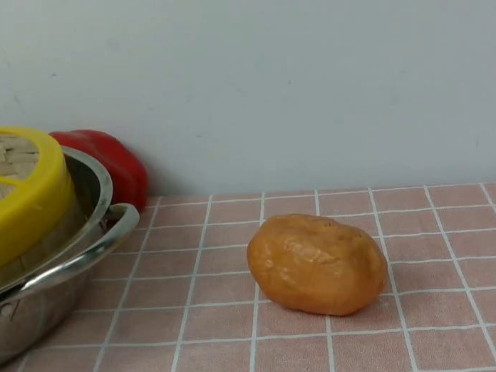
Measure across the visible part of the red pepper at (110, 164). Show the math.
True size ≈ 8.1 cm
Edge pixels: (78, 129), (146, 202)
Size in the image = √((146 - 78)² + (202 - 129)²) = 100 px
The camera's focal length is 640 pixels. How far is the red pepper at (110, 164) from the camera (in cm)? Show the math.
Distance = focal length × true size / size in the image = 640 × 8.1 / 100 = 51.8 cm
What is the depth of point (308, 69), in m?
0.521
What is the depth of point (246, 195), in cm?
58.1
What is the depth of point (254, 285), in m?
0.456
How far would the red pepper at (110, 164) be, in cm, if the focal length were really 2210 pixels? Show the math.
Distance = focal length × true size / size in the image = 2210 × 8.1 / 100 = 179.0 cm
